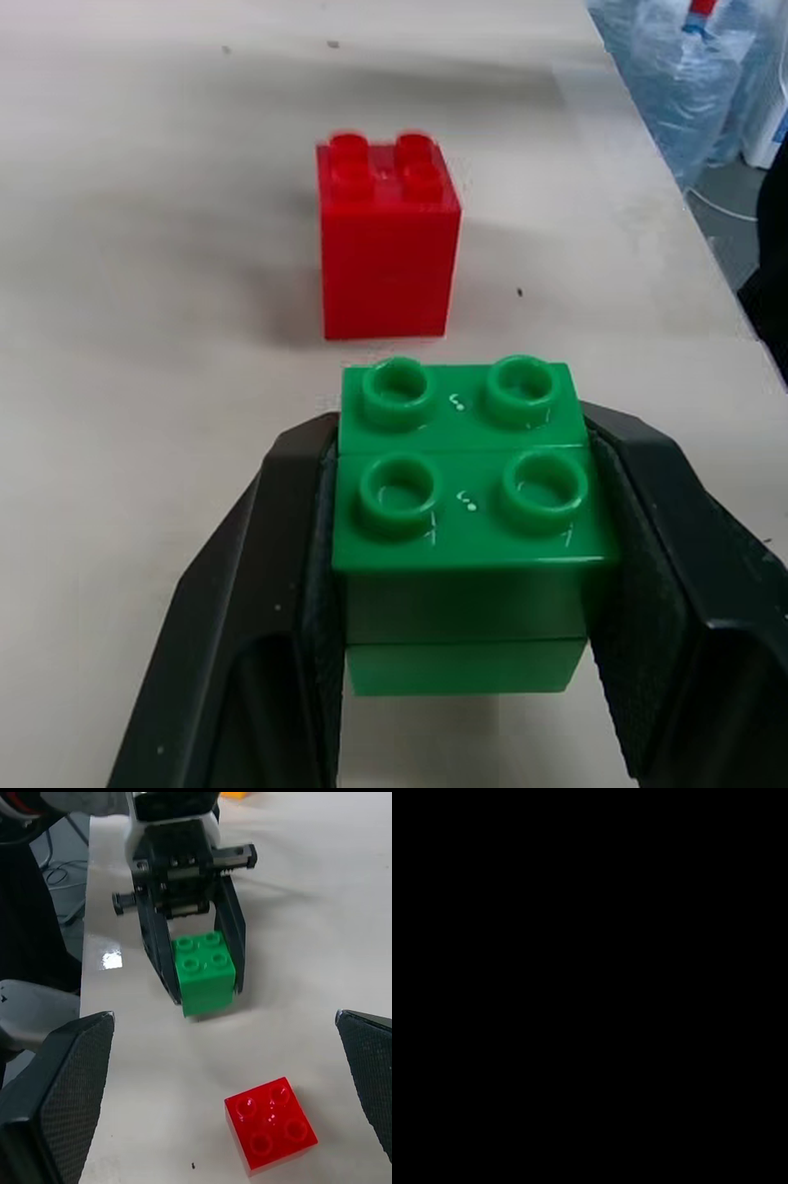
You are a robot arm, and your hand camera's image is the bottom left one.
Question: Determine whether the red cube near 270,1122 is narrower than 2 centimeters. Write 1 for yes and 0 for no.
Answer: 0

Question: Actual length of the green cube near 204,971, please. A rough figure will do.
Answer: My estimate is 5 centimeters.

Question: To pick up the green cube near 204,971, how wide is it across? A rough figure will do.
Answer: Just about 3 centimeters.

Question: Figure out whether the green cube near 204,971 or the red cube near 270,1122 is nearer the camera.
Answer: The red cube, by the look of it.

